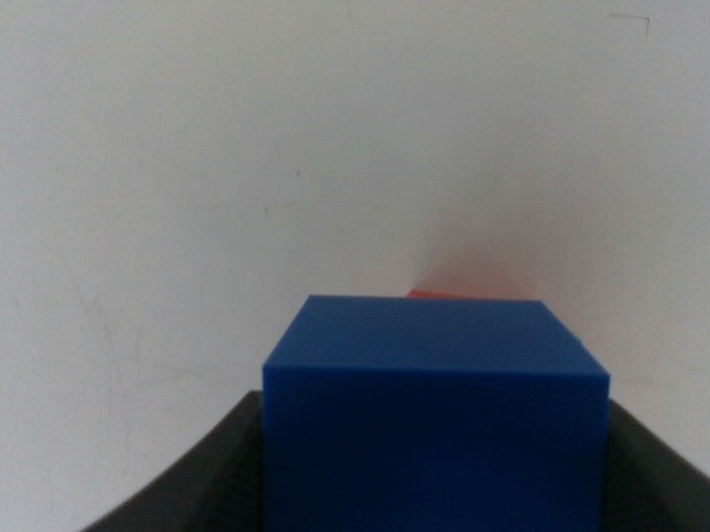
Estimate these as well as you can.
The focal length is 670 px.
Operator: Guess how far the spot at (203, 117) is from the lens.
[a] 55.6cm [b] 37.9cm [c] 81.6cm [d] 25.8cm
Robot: [d] 25.8cm
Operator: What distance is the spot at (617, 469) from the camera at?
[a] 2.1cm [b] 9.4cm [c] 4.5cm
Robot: [b] 9.4cm
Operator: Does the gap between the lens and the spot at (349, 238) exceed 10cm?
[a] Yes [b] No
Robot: [a] Yes
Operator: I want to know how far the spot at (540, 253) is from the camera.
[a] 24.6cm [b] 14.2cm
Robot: [a] 24.6cm
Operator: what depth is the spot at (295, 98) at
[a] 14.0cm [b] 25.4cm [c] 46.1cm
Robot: [b] 25.4cm
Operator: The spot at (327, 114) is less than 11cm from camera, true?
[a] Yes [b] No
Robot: [b] No
